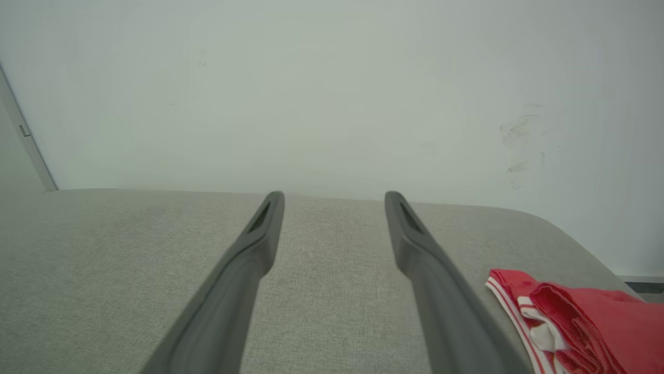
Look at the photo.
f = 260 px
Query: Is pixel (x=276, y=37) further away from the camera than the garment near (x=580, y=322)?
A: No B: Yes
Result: B
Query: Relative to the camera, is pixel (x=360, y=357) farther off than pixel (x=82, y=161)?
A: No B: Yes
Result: A
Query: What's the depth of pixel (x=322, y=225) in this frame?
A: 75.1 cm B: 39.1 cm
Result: B
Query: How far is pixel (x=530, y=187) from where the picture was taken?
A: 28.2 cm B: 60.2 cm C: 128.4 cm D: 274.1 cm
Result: B
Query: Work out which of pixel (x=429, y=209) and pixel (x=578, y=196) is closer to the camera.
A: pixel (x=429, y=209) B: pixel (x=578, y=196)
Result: A
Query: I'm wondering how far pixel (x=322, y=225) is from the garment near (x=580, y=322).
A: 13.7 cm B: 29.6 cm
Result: B
